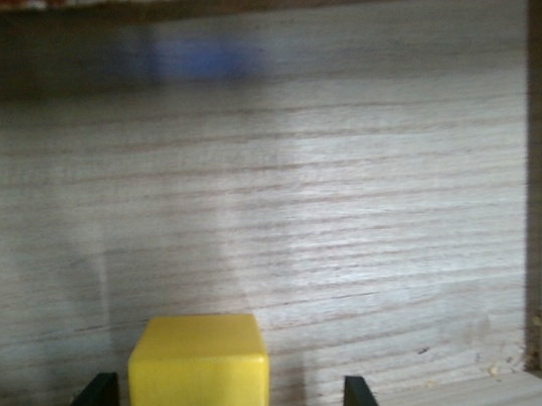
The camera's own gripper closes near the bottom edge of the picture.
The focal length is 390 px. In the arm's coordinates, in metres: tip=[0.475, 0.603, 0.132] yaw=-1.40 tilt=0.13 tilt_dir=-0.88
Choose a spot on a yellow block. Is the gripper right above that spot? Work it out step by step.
Yellow block: at (198, 368)
Spot straight below the gripper: (234, 386)
Gap right in the image: about -0.013 m
Gap up in the image: about 0.020 m
Image right, in the arm's axes = (cos(yaw), sin(yaw)) = (cos(-1.40), sin(-1.40)) = (0.170, -0.985)
Image up, in the arm's axes = (-sin(yaw), cos(yaw)) = (0.985, 0.170)
Move = gap right * image right + gap up * image up = -0.013 * (0.170, -0.985) + 0.020 * (0.985, 0.170) = (0.017, 0.016) m
Target = tip + move = (0.475, 0.603) + (0.017, 0.016) = (0.492, 0.619) m
Length of the move = sqrt(0.017^2 + 0.016^2) = 0.023 m
Lined up (within 0.02 m)? 0.023 >= 0.02, so no
